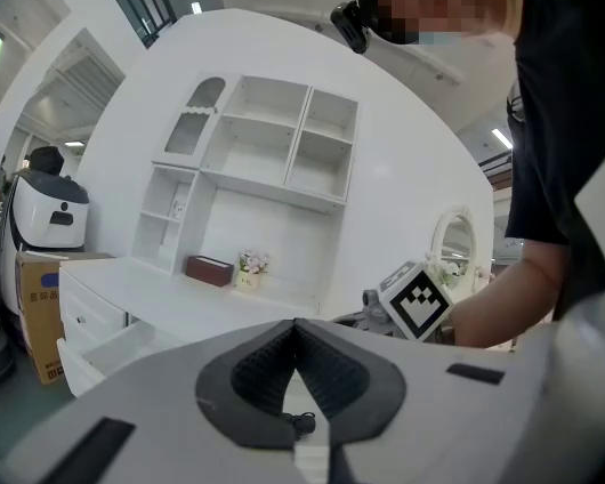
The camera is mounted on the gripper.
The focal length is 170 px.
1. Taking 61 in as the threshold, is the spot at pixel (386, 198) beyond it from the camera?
No.
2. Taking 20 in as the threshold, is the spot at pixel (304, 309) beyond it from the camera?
Yes.
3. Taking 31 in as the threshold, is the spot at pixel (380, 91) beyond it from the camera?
Yes.
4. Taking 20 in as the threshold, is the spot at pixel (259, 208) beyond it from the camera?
Yes.
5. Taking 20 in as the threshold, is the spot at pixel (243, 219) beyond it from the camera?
Yes.
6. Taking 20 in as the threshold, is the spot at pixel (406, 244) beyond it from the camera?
Yes.
